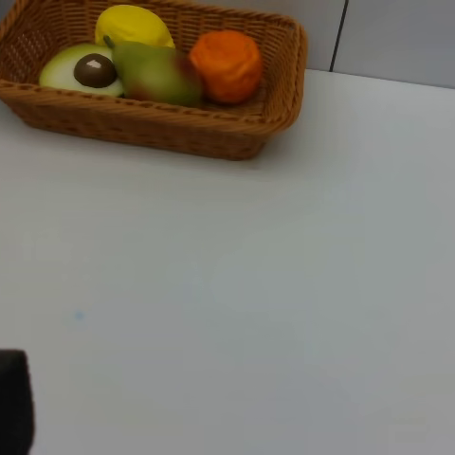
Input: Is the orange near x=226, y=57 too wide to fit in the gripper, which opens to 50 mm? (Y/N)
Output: Y
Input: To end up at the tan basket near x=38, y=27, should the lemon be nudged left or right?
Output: left
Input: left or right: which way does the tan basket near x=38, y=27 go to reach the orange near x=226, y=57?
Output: right
